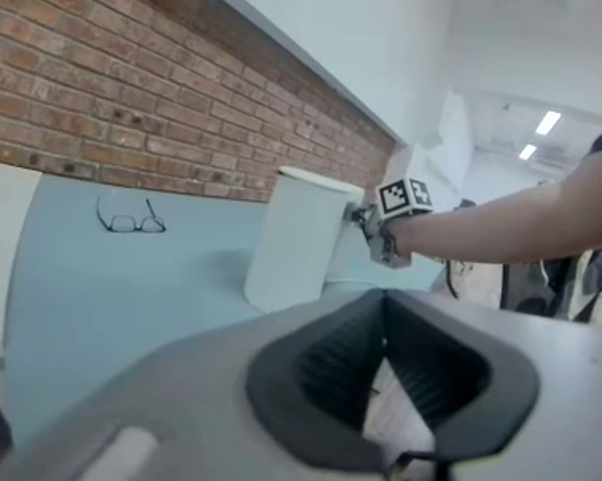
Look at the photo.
**Question:** Depth difference? point 410,69 vs. the kettle at 292,238. Reply in plain English.
**Answer:** Point 410,69 is 889 mm farther back.

**Question:** Which is farther away in this picture, point 502,179 or point 367,271? Reply in plain English.
**Answer:** Point 502,179 is further away.

**Question:** What's the range from the camera to point 561,300? Reply in plain English.
**Answer:** I'd say 542 mm.

